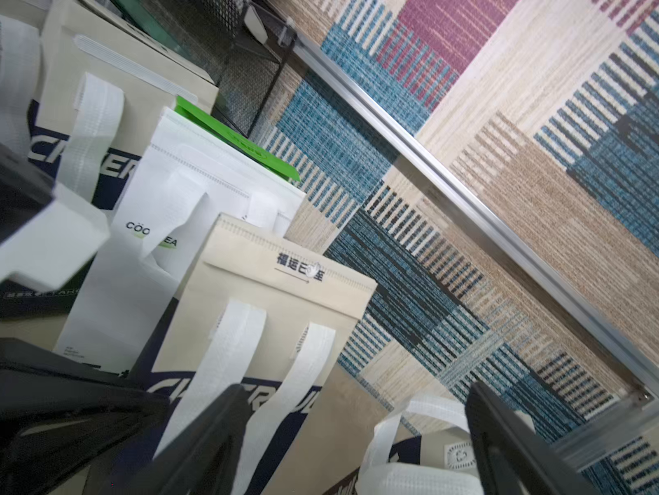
Is the white strip at (87, 45) sitting left or right of the fingertips? left
Given the wrist camera frame, should the end effector be moved up or down to point directly at the white strip at (87, 45)? up
Suppose you drive the end effector forward by 40 centimetres. Would you still come up short of the white strip at (87, 45)? Write 1 for yes and 0 for no. 0
